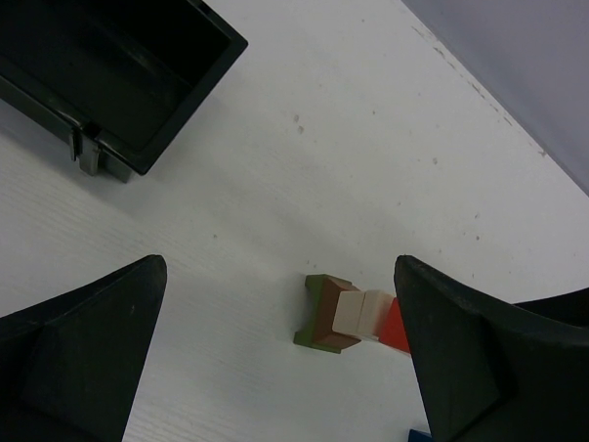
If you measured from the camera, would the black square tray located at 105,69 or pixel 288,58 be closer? The black square tray located at 105,69
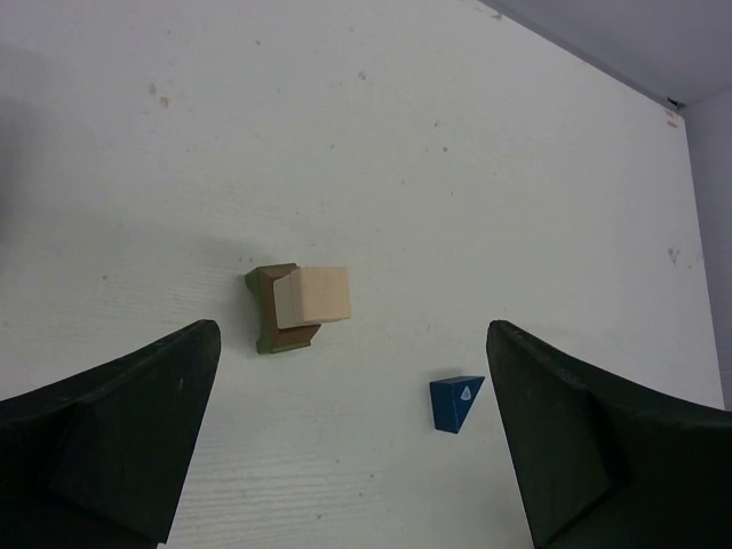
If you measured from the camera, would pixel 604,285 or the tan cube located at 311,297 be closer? The tan cube located at 311,297
